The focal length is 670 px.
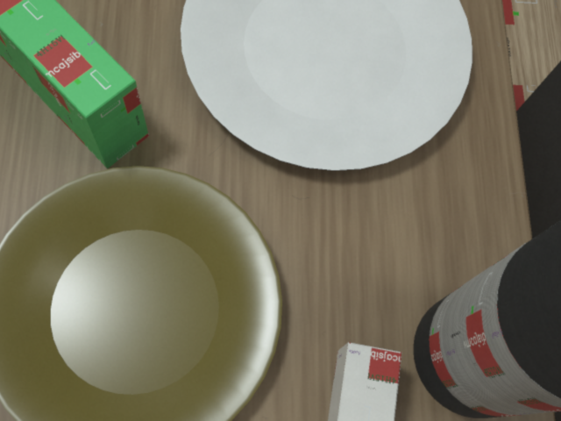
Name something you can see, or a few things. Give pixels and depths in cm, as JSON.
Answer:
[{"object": "plate", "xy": [130, 303], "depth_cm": 46.5}]

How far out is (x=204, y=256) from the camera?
48.0cm

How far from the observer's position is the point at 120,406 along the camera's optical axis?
439mm

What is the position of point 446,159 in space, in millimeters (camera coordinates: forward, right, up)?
(526, 131, 40)

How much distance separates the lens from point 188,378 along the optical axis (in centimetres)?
45.1

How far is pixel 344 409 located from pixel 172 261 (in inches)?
6.24

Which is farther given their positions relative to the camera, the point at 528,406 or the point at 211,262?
the point at 211,262

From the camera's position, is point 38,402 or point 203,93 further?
point 203,93

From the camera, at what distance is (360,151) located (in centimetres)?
50.4

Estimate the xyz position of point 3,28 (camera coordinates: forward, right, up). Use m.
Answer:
(0.438, -0.181, 0.119)

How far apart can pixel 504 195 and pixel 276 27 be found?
0.23 meters

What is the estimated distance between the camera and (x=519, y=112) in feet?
4.07

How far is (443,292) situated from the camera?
19.30 inches

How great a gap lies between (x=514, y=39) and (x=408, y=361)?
102.2 centimetres

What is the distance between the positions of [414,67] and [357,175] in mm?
107

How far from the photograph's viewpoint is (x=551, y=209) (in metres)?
1.10

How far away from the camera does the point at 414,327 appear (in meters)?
0.48

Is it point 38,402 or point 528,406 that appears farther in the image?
point 38,402
